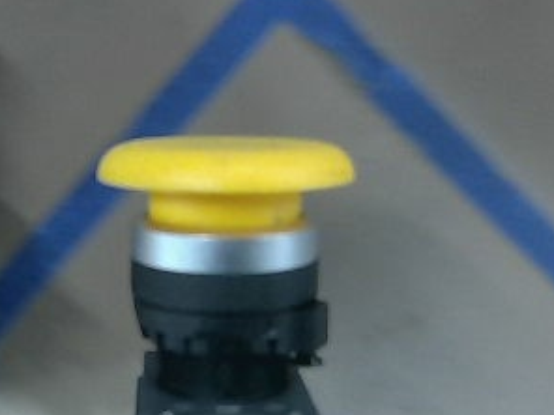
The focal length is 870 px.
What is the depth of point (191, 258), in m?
0.13
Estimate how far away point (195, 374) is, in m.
0.13
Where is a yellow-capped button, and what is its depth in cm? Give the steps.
Pixel: (208, 184)
Edges: (115, 185), (339, 185)
Apparent span = 339 - 115 = 224 px
Real span ~ 3.4 cm
Depth = focal length * real span / apparent span = 870 * 3.4 / 224 = 13.2 cm
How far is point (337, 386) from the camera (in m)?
0.23
